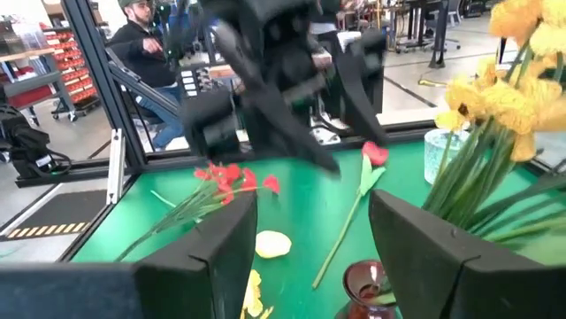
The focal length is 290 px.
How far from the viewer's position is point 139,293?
0.116 ft

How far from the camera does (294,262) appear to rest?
1.184 feet

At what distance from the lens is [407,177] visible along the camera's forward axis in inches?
19.67

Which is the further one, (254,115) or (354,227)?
(354,227)

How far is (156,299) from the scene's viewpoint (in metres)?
0.039

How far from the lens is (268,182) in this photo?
510 millimetres

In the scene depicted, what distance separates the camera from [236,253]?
0.081 m

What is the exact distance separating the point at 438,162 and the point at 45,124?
5.242 metres

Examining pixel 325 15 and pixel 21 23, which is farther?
pixel 21 23

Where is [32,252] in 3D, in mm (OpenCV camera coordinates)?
(-1529, 585, 1741)

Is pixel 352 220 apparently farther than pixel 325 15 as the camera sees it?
Yes

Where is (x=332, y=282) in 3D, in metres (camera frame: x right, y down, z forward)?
(0.060, 0.144, 0.329)

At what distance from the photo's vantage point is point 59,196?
231.7 cm

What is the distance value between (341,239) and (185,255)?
355 millimetres

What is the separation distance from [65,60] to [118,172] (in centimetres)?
457.6

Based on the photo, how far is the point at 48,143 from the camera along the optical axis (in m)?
0.653

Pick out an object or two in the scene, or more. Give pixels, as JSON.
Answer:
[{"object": "person", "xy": [145, 35]}]

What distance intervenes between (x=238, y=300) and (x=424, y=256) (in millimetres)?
54
